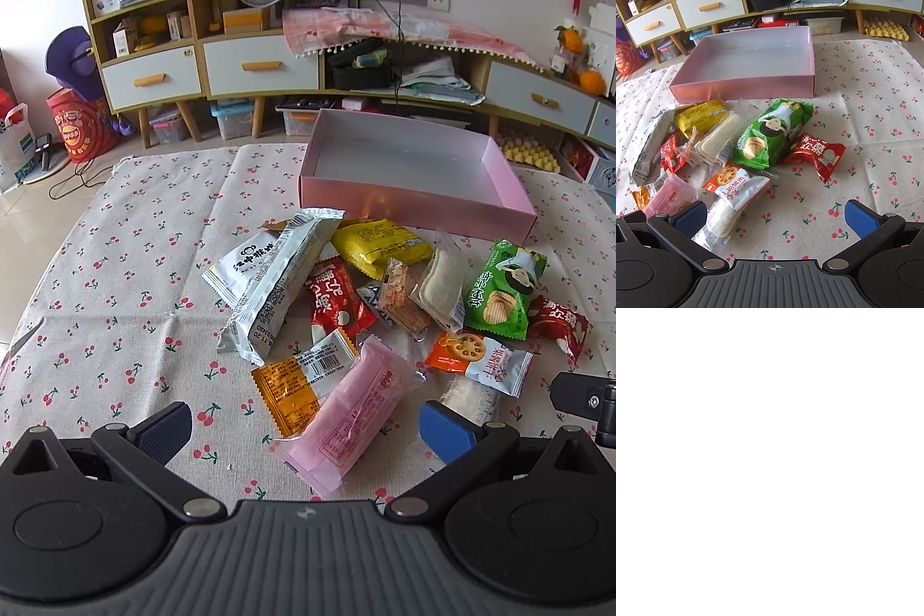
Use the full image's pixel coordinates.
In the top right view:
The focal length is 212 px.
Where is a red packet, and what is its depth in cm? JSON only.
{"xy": [817, 154], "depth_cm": 23.3}
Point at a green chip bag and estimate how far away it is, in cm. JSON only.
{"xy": [772, 133], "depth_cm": 24.5}
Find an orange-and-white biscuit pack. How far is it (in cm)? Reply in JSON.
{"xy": [737, 187], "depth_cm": 21.9}
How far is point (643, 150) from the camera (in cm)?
26.8
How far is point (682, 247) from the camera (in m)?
0.06
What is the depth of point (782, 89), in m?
0.32
